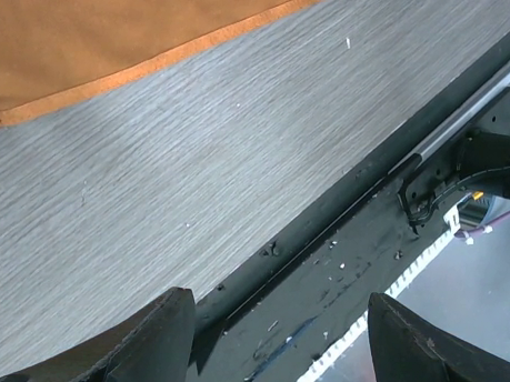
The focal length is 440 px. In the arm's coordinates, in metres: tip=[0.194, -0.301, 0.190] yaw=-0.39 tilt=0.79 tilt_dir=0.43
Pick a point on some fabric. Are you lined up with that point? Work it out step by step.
Fabric: pixel (29, 43)
Where the gripper would land if lowered vertically: (128, 194)
Offset right in the picture ~ -0.043 m
Offset up in the picture ~ 0.089 m
Picture right, in the arm's axes = (cos(yaw), sin(yaw)) = (cos(-0.39), sin(-0.39)) = (0.925, -0.380)
Picture up, in the arm's axes = (-sin(yaw), cos(yaw)) = (0.380, 0.925)
Move = offset right * picture right + offset up * picture up = -0.043 * (0.925, -0.380) + 0.089 * (0.380, 0.925) = (-0.006, 0.099) m
New position = tip + move = (0.194, -0.301) + (-0.006, 0.099) = (0.188, -0.202) m
Length of the move = sqrt((-0.006)**2 + 0.099**2) = 0.099 m
Lined up (within 0.02 m)? 0.099 >= 0.02, so no
